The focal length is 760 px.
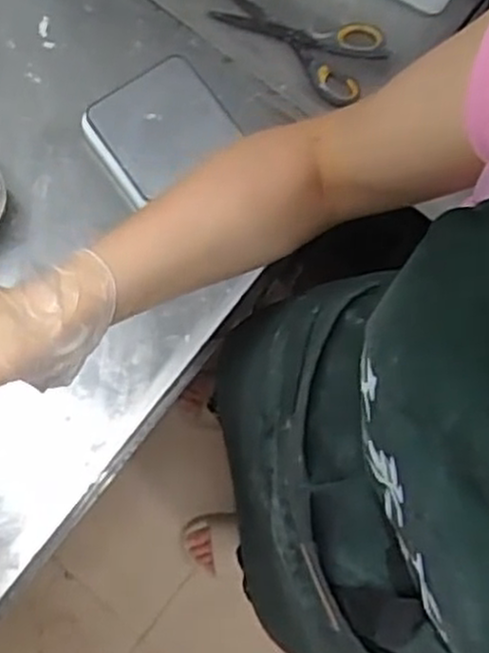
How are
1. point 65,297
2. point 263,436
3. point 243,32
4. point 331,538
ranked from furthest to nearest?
point 243,32 > point 263,436 > point 331,538 > point 65,297

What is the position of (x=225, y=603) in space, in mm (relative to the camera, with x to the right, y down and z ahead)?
(-39, 486, 1440)

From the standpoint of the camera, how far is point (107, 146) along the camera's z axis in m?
0.734

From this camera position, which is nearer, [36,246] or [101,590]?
[36,246]

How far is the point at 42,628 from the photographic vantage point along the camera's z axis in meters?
1.435

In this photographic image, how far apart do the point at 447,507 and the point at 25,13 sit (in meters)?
0.674

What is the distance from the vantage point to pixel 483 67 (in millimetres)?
332

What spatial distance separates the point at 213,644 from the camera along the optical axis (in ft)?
4.723

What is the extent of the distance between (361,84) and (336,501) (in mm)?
455

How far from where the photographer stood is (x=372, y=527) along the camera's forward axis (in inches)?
21.44

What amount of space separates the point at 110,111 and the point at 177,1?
17.9cm

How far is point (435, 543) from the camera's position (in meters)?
0.377

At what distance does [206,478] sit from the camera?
59.59 inches

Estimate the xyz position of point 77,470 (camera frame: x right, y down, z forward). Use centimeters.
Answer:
(-15.4, 12.9, 70.7)

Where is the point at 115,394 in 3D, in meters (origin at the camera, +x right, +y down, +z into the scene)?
(-0.124, 0.064, 0.730)

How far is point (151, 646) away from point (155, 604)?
9.1 cm

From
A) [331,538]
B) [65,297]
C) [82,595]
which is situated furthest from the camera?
[82,595]

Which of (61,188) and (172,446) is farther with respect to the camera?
(172,446)

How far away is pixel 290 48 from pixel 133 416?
1.395 feet

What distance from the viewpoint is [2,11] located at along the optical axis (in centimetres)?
78.1

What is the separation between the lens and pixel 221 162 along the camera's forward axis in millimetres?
431

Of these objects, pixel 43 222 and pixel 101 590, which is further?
pixel 101 590

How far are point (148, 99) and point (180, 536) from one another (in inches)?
36.98
